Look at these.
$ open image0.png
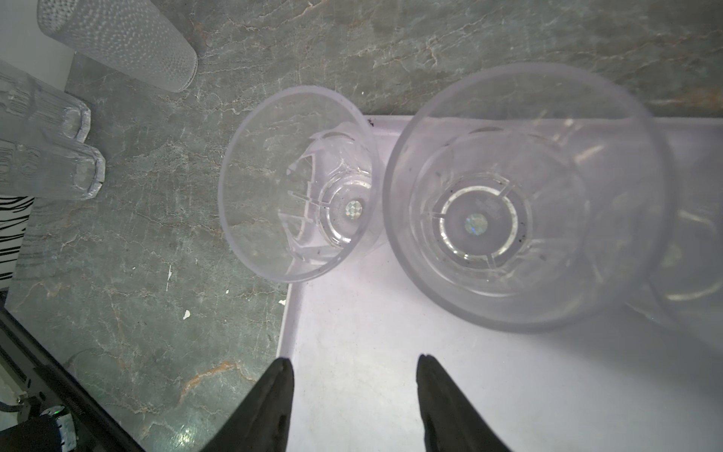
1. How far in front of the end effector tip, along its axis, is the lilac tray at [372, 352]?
Approx. 2.5 inches.
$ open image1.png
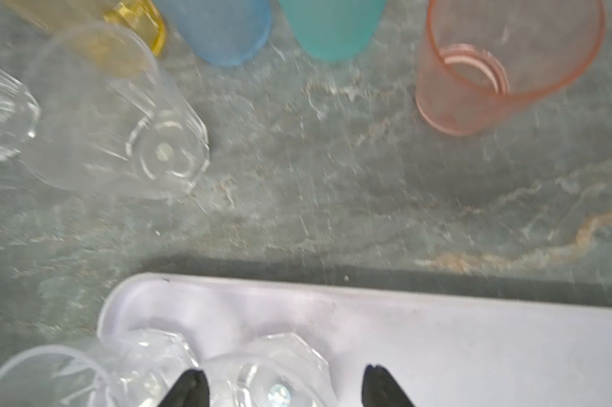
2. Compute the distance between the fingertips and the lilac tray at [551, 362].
Approx. 7.4 inches.
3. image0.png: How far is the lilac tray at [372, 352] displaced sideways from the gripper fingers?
Right 0.6 inches.
